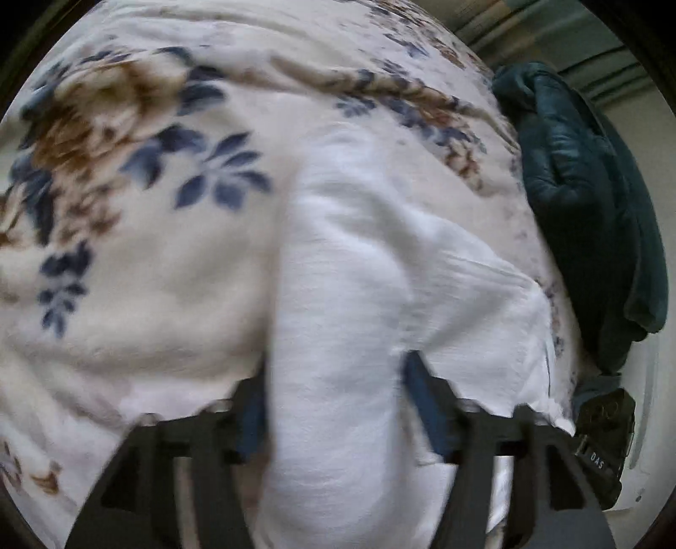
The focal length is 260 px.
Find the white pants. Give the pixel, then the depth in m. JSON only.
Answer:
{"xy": [351, 296], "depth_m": 0.117}

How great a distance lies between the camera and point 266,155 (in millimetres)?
133

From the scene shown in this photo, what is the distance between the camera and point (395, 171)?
189 millimetres

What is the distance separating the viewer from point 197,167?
0.111 m

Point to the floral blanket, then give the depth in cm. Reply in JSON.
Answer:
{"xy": [148, 275], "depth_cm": 9.3}

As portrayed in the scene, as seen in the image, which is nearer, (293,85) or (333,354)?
(333,354)

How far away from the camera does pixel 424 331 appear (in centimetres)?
14.3

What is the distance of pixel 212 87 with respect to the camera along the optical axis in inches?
4.70

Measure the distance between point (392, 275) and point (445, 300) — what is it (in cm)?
4.3

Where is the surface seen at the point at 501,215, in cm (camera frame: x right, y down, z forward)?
(21.5, -9.2, 28.6)

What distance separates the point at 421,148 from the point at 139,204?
23.5 centimetres

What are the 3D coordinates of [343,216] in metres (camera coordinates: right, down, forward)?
(0.002, -0.035, 0.128)

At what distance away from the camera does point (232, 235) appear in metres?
0.117

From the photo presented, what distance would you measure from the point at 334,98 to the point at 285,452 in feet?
0.789

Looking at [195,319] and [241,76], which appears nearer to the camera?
[195,319]

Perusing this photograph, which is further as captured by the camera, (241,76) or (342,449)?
(241,76)

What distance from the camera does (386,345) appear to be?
0.123 meters

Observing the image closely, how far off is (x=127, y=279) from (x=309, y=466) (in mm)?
115

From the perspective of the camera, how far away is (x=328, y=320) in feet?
0.364
